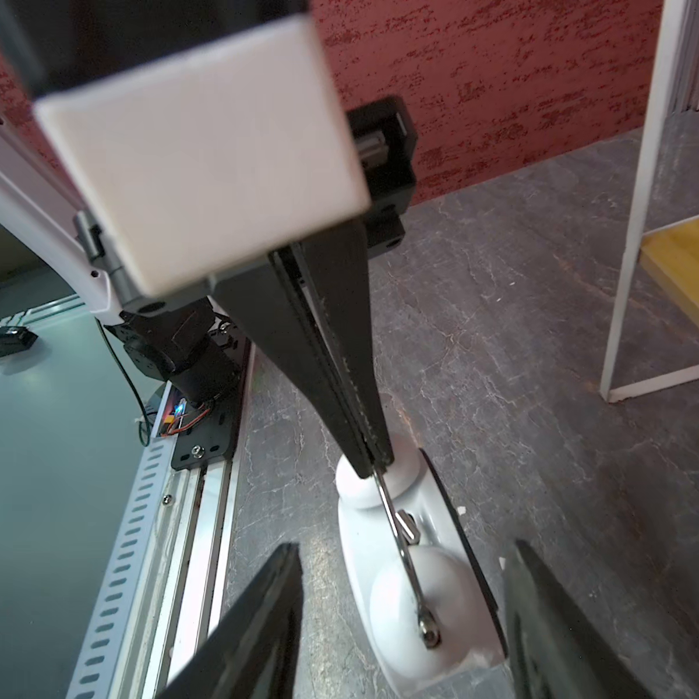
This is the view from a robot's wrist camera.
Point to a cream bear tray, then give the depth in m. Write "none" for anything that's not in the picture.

none

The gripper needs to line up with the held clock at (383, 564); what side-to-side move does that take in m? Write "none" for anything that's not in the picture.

0.006 meters left, approximately.

